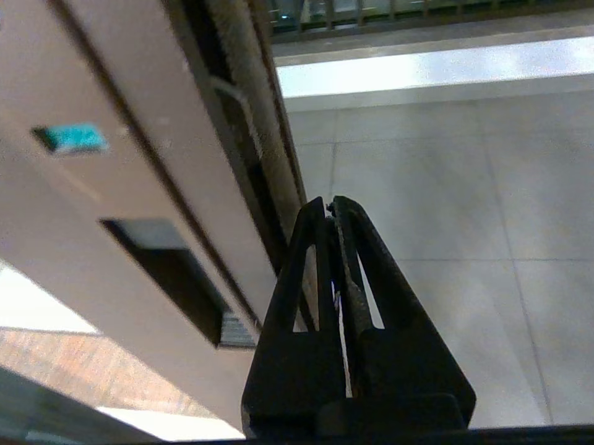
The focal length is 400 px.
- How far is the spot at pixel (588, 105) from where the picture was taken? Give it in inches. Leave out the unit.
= 61.1
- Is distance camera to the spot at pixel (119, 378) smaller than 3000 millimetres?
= Yes
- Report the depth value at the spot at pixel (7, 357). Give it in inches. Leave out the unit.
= 51.6
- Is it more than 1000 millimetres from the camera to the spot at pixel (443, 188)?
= Yes
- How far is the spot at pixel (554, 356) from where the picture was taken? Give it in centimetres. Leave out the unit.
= 108.4
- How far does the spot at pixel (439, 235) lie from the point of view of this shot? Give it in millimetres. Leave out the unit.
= 1344
